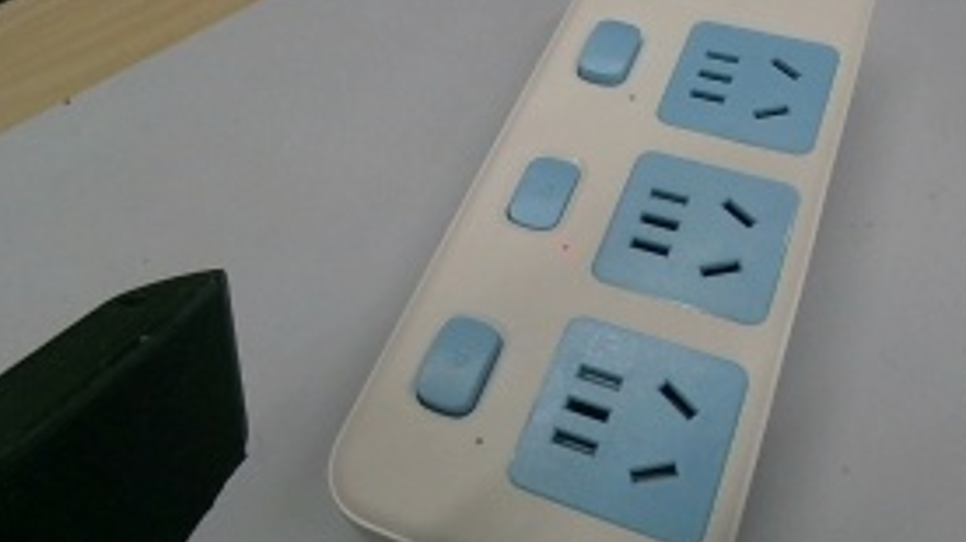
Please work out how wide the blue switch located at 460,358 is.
Somewhere near 1.3 cm.
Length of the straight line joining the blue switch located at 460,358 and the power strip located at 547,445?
Close to 2.3 cm.
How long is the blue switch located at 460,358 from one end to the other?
Approximately 1.8 cm.
